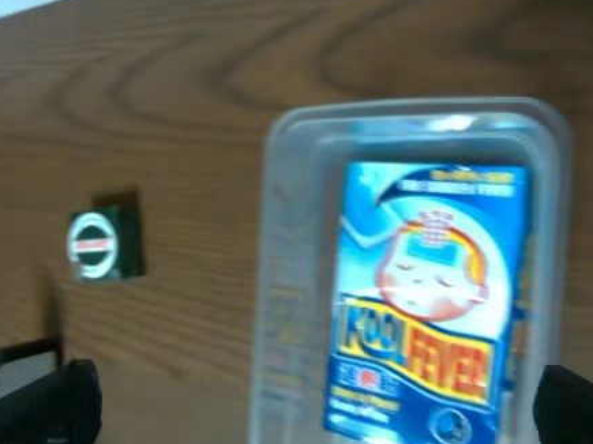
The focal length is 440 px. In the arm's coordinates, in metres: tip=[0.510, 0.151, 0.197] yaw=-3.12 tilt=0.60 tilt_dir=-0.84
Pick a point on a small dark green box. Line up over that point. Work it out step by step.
Small dark green box: pixel (104, 240)
Where the gripper would land: (440, 303)
Error right in the image ≈ -0.271 m
Error up in the image ≈ 0.035 m
Image right, in the arm's axes = (cos(yaw), sin(yaw)) = (cos(-3.12), sin(-3.12)) = (-1.000, -0.022)
Image up, in the arm's axes = (-sin(yaw), cos(yaw)) = (0.022, -1.000)
Move = error right * image right + error up * image up = -0.271 * (-1.000, -0.022) + 0.035 * (0.022, -1.000) = (0.272, -0.029) m
New position = tip + move = (0.510, 0.151) + (0.272, -0.029) = (0.782, 0.122) m
Length of the move = sqrt(0.272^2 + (-0.029)^2) = 0.274 m
Lined up already (within 0.02 m)? 0.274 >= 0.02, so no
